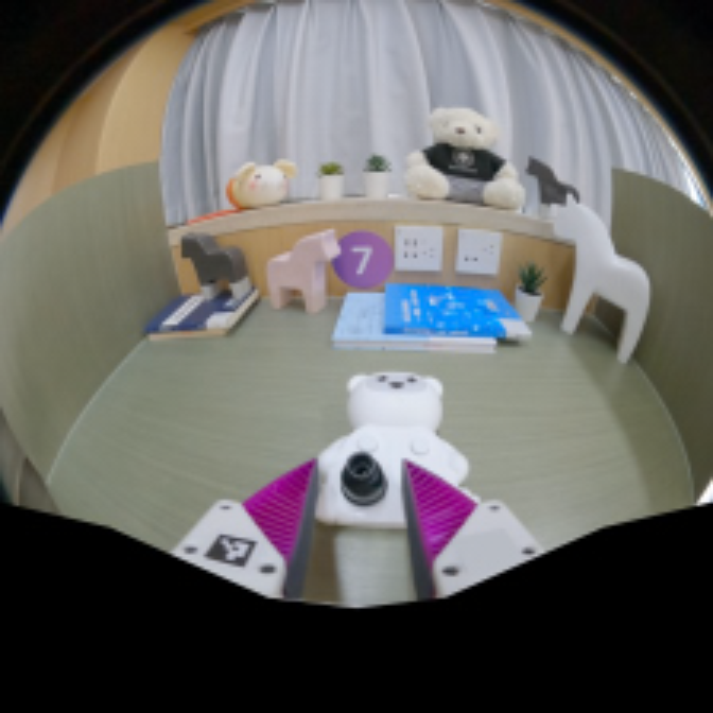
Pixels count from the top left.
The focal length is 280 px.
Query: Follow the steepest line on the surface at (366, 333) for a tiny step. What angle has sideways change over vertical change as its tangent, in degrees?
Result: 85 deg
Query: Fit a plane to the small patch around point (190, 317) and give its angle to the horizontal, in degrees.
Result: 2 deg
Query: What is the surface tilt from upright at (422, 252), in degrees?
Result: 2 deg
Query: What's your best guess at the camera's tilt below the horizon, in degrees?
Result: 36 deg
